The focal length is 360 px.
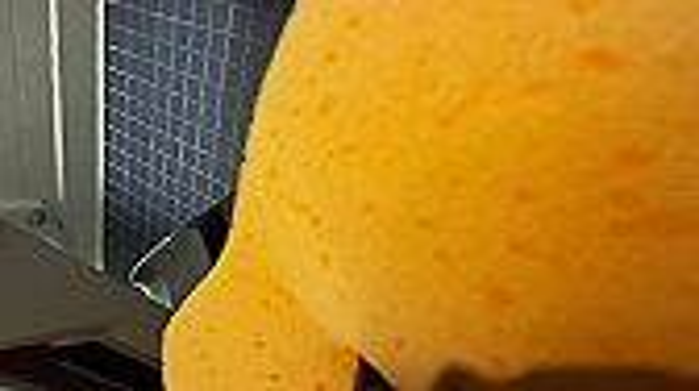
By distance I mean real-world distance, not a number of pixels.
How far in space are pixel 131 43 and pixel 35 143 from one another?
13.58 inches

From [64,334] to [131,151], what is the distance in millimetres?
838

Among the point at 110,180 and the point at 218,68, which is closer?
the point at 218,68

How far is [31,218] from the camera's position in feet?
2.965

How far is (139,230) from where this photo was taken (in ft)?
3.288

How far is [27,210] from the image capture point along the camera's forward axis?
2.939ft

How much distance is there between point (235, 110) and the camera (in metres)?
0.735

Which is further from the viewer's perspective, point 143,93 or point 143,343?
point 143,93

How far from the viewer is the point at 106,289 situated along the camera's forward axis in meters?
0.236

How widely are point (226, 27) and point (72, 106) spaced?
51.0 centimetres

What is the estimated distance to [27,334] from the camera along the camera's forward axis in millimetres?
199

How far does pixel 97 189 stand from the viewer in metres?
1.041

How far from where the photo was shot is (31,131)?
862 millimetres

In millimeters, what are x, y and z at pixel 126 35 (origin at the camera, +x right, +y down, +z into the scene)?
(-494, -380, 838)

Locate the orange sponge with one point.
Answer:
[468,176]

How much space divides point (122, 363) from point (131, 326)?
0.148 ft

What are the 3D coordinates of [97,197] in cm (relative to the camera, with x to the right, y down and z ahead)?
(-70.4, -0.3, 105.3)

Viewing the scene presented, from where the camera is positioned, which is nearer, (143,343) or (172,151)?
(143,343)
